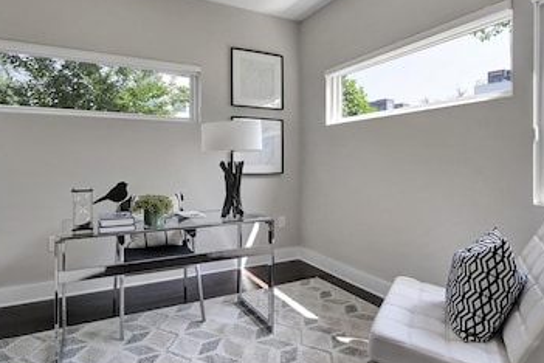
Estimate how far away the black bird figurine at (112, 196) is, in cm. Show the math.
Edge pixels: (92, 202), (130, 202)
Actual size ≈ 23.3 cm
Size in pixels = 130 − 92 = 38 px
Focal length ≈ 360 px
Distance from the camera = focal length × actual size / size in pixels = 360 × 23.3 / 38 = 220.7 cm
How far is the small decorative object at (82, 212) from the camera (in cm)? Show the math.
Edge pixels: (82, 187), (82, 230)
Actual size ≈ 24.0 cm
Size in pixels = 230 − 187 = 43 px
Distance from the camera = focal length × actual size / size in pixels = 360 × 24.0 / 43 = 200.9 cm
